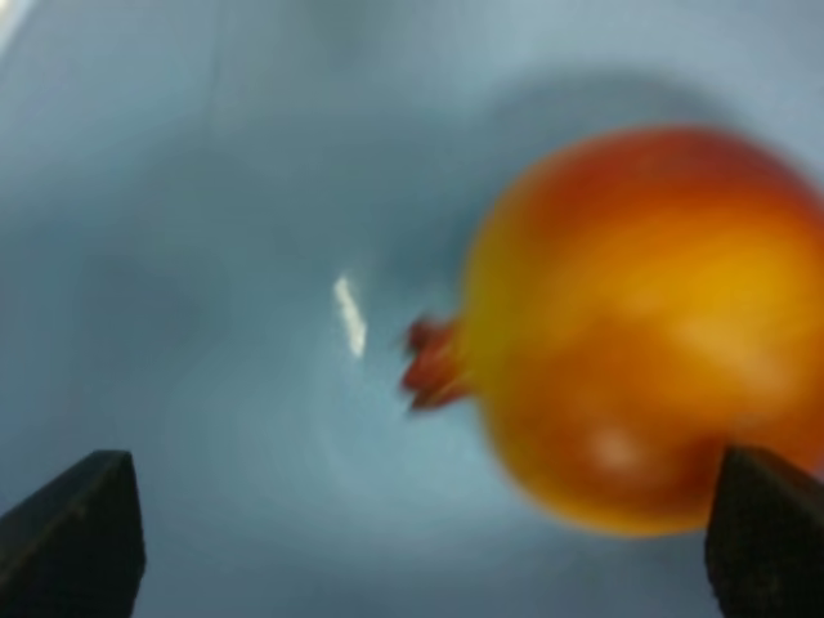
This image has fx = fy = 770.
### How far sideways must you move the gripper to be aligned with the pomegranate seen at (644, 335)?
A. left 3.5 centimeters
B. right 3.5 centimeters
B

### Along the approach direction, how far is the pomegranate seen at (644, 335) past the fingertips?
2.0 centimeters

